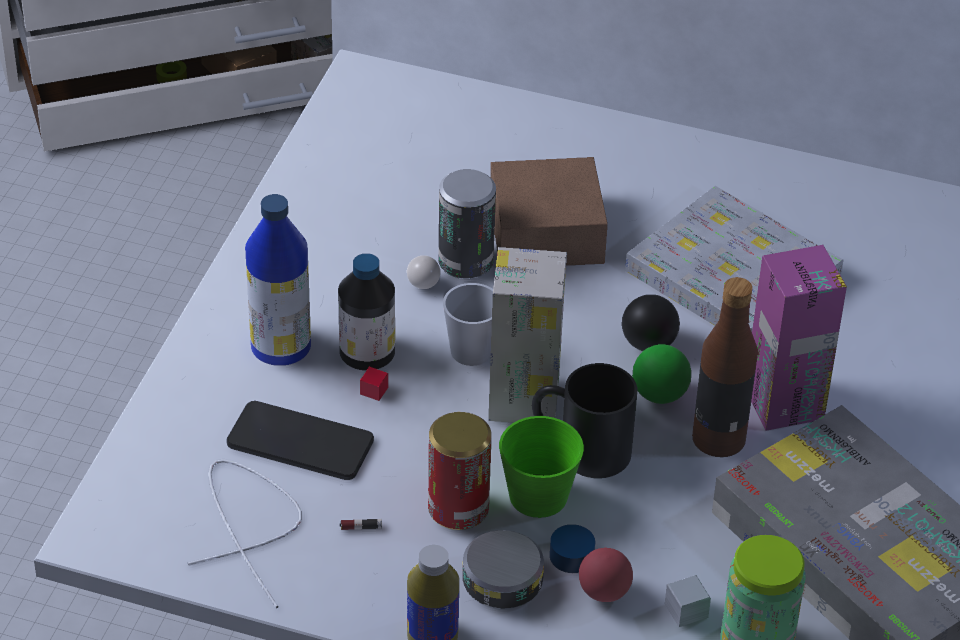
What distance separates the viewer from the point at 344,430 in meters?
2.80

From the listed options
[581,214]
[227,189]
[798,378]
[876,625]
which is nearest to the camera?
[876,625]

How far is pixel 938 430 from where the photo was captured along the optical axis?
2.83 meters

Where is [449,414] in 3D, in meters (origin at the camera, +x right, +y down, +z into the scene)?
(-0.032, 0.100, 2.662)

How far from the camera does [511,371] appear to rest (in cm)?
276.7

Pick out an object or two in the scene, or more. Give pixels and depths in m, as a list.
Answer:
- box (796,335): 2.726 m
- can (459,470): 2.637 m

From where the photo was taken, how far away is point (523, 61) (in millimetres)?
3219

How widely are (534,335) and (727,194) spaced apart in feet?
1.48

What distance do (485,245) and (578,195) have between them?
135 mm

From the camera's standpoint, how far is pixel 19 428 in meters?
3.69

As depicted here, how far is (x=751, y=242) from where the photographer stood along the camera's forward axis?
9.856 ft

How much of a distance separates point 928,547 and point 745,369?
0.27 m

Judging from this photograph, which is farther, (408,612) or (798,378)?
(798,378)

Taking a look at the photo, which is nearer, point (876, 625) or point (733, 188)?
point (876, 625)

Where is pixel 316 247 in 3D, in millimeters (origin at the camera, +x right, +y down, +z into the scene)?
(-196, -87, 3026)

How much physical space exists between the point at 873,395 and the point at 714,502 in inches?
10.58

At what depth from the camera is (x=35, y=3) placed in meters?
3.95

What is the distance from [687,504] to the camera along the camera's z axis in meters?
2.74
